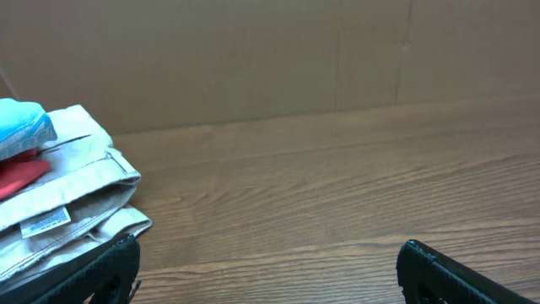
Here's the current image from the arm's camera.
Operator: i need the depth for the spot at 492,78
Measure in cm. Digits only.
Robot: 63.3
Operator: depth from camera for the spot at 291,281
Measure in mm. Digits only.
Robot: 268
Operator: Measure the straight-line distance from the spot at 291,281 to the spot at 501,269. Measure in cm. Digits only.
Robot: 20.4
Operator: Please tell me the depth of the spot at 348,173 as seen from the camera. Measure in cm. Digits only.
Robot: 41.7
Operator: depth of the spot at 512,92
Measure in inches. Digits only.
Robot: 25.8
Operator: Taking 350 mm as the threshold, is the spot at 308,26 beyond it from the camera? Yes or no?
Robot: yes
